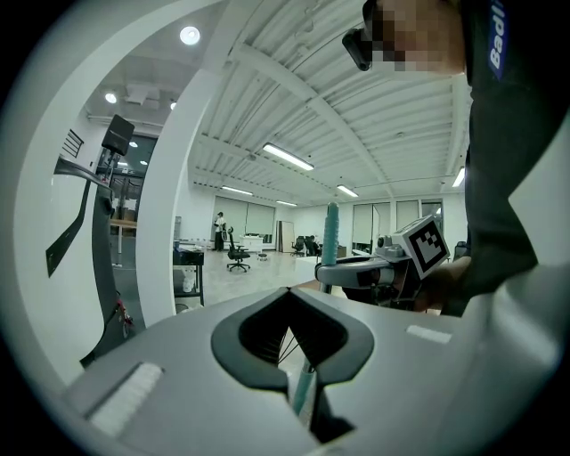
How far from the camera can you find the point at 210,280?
244.2 centimetres

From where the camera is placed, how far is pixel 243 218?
5295 millimetres

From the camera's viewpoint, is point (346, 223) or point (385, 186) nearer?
point (385, 186)

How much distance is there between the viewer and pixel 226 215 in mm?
5177

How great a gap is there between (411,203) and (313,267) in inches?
160.36

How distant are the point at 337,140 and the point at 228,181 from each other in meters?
3.724

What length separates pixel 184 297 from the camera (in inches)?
46.17

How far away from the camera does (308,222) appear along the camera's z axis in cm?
534.2

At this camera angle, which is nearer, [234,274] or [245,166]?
[234,274]

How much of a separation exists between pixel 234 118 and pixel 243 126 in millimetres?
203

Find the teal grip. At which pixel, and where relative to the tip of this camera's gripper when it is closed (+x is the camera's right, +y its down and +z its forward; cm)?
[331, 234], offset (6.1, -3.6, 8.9)

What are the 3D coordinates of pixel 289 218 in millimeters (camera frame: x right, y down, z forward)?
(133, -196, 5747)

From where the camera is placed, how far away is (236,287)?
7.781 feet

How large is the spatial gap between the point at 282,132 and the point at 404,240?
2.565 m

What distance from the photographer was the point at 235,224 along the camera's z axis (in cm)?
527.6

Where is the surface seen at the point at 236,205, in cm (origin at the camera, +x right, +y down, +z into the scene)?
(-203.5, -72.5, 520.2)

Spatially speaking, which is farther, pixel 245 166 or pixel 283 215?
pixel 283 215

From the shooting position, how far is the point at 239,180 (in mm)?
4554
